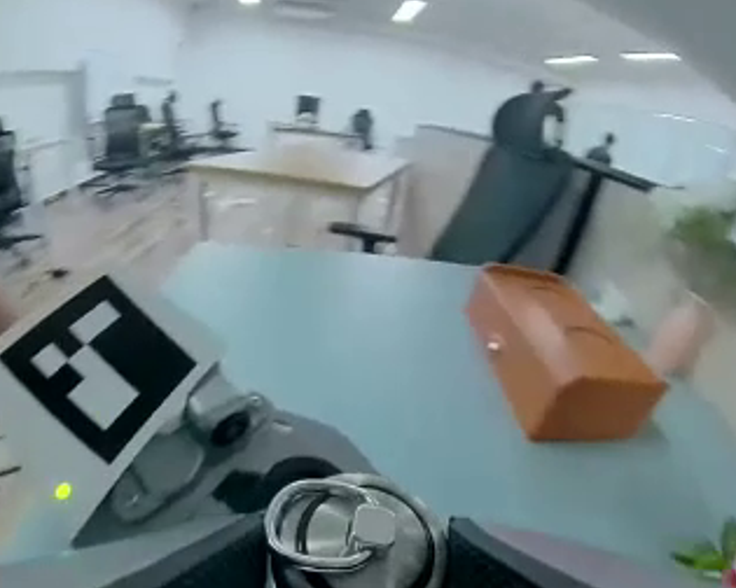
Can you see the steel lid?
yes
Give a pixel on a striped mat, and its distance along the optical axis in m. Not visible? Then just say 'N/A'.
N/A
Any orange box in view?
yes
